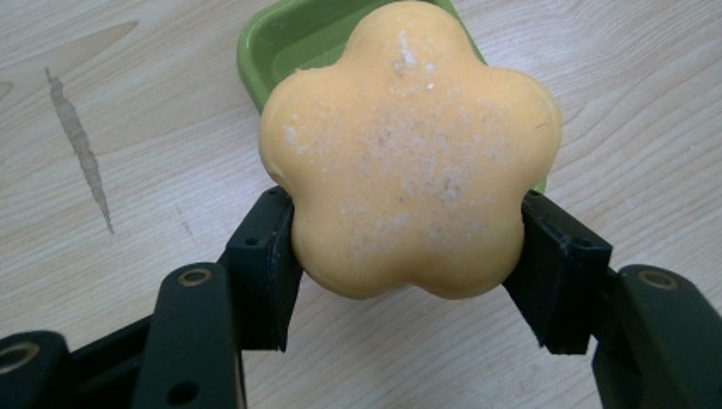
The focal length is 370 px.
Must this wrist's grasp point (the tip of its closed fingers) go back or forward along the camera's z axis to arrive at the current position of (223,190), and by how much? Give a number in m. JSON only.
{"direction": "forward", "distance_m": 0.071}

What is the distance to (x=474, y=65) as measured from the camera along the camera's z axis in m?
0.077

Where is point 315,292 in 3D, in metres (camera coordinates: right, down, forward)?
(-0.022, 0.042, 0.180)

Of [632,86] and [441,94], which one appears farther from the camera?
[632,86]

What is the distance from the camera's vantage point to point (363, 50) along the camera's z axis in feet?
0.256

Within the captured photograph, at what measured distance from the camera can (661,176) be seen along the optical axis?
0.602ft

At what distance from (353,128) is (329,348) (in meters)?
0.133

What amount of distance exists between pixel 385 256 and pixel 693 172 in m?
0.195

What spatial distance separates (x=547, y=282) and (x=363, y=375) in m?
0.126

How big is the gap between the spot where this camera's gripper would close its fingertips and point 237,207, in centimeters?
10.0

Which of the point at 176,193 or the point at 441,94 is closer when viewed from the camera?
the point at 441,94

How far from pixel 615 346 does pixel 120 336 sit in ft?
0.298

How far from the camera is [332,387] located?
17.6 cm

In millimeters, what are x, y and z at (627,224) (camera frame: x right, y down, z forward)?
(132, 10, 182)

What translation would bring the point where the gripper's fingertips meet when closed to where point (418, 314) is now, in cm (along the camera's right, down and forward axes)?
(1.8, 4.5, 6.5)

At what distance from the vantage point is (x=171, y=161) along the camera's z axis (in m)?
0.186

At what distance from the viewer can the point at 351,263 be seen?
0.252ft

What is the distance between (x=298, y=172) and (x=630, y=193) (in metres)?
0.181

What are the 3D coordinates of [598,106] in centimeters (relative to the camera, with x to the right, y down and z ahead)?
(12.0, -5.0, 18.6)

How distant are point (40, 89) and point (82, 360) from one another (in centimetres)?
19.4

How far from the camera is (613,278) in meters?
0.072

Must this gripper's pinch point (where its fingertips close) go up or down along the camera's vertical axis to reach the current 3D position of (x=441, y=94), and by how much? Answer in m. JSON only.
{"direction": "up", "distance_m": 0.030}

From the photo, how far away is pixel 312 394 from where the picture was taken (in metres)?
0.176

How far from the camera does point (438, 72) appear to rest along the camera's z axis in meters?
0.075
